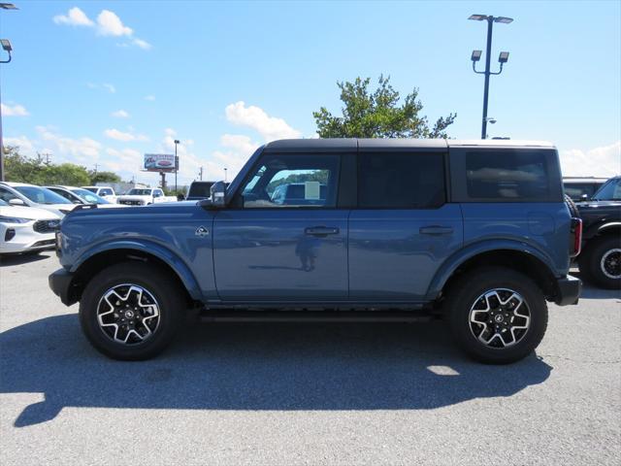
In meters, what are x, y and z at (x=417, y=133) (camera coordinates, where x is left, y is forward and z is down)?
(-5.78, 22.45, -5.36)

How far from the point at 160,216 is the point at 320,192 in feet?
4.76

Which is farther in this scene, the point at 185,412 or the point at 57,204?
the point at 57,204

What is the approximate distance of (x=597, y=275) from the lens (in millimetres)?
6719

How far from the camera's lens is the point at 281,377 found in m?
3.46

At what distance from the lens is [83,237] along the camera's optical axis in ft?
12.2

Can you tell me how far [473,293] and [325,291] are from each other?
4.24ft

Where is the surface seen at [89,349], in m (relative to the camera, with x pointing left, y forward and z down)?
(2.14, 4.04, 1.12)

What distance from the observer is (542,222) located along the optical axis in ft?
11.9

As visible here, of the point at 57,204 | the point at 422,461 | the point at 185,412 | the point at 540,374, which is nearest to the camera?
the point at 422,461

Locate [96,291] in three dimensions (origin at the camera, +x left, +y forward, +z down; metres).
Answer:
(1.89, 3.68, 0.52)

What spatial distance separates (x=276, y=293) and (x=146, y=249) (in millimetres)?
1204

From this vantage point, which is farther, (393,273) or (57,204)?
(57,204)

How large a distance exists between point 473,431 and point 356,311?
147 centimetres

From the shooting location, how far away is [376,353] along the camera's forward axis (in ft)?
13.0

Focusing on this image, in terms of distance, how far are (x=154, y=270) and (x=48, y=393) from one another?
1.22m

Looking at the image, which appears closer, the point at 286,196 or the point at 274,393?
the point at 274,393

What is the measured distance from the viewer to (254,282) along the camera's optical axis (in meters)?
3.69

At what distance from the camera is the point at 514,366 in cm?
370

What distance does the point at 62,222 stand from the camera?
382 centimetres

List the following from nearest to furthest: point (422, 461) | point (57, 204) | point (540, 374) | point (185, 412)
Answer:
point (422, 461) → point (185, 412) → point (540, 374) → point (57, 204)

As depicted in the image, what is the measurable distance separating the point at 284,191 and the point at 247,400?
1.76m

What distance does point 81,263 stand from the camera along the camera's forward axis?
3.73 m
